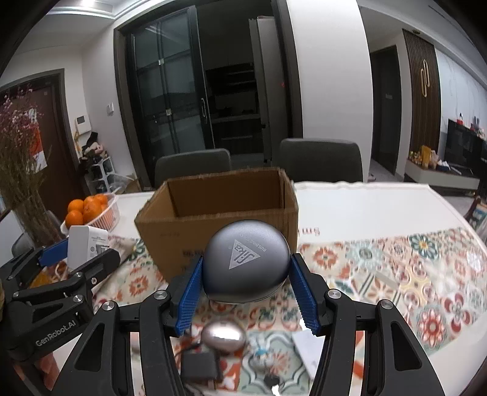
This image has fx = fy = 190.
> To pick up the small silvery oval gadget @ <246, 261>, how wide is it across? Answer in a sentence.
I'd put it at 2.0 inches.
> Find the distance between the cardboard box @ <176, 224> and the small silvery oval gadget @ <246, 261>. Tell me briefly.
Looks like 6.0 inches.
> What is the depth value of the cardboard box @ <176, 224>? Tell me briefly.
8.9 inches from the camera.
